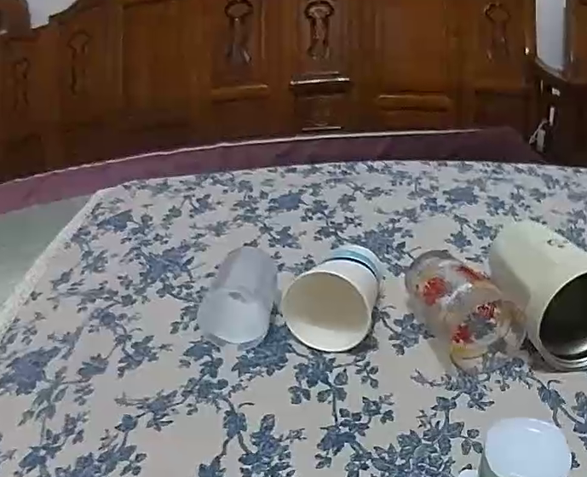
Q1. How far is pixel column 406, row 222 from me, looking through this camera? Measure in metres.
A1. 0.622 metres

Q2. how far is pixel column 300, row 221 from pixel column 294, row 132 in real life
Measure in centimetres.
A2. 86.4 centimetres

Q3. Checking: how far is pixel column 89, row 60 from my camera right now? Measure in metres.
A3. 1.462 metres

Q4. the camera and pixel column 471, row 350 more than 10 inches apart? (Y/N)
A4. Y

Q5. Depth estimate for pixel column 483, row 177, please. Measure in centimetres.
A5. 74.9 centimetres

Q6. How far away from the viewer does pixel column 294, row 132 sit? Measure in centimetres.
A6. 146.1 centimetres

